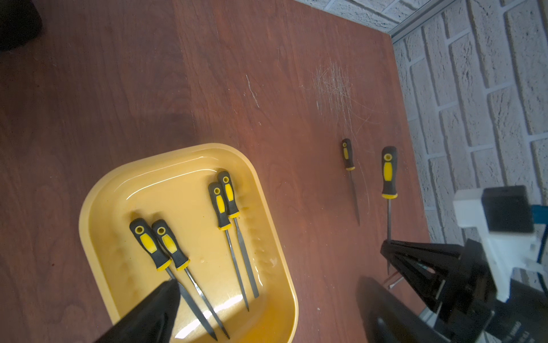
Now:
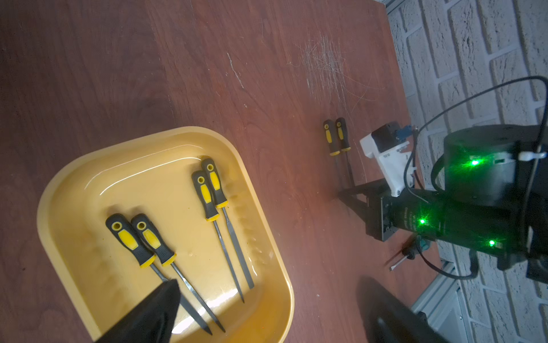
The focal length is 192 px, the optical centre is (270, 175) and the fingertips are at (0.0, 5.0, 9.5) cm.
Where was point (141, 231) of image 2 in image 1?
[160, 236]
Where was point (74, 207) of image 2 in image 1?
[104, 211]
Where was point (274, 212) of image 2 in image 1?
[280, 225]
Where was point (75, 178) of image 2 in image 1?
[110, 186]
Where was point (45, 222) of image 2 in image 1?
[86, 223]
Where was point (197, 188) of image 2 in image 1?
[212, 199]
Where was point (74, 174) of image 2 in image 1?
[110, 182]
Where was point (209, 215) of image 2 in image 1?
[222, 224]
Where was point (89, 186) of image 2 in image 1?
[117, 191]
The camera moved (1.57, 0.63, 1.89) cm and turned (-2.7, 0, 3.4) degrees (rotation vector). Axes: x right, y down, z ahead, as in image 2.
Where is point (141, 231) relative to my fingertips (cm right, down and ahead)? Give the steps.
Same point in image 1: (160, 236)
Lens distortion: small
Corrected for the turn = (160, 236) rotated by (2.7, 0, -3.4) degrees = (165, 232)
Parallax in x = 165 - 141 = 24 px
Pixels from centre = 165 - 270 = -105 px
Depth = (focal length × move right - pixels from centre × move ahead) / parallax = (192 × 1.57 - (-105) × 1.89) / 24 = (301.44 - (-198.45)) / 24 = 499.89 / 24 = 20.8 cm
Right of the camera ≈ -14.0 cm
Down from the camera ≈ 5.7 cm
Offset = (right, down, depth) - fingertips = (-14.0, 5.7, 20.8) - (0.0, 5.0, 9.5) = (-14.0, 0.7, 11.3) cm
Between the fingers? no
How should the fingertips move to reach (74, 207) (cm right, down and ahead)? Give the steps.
Same point in image 1: (104, 211)
Lens distortion: small
Corrected for the turn = (104, 211) rotated by (2.7, 0, -3.4) degrees = (108, 211)
Parallax in x = 108 - 74 = 34 px
Pixels from centre = 108 - 270 = -162 px
Depth = (focal length × move right - pixels from centre × move ahead) / parallax = (192 × 1.57 - (-162) × 1.89) / 34 = (301.44 - (-306.18)) / 34 = 607.62 / 34 = 17.9 cm
Right of the camera ≈ -18.4 cm
Down from the camera ≈ 2.8 cm
Offset = (right, down, depth) - fingertips = (-18.4, 2.8, 17.9) - (0.0, 5.0, 9.5) = (-18.4, -2.2, 8.4) cm
Between the fingers? no
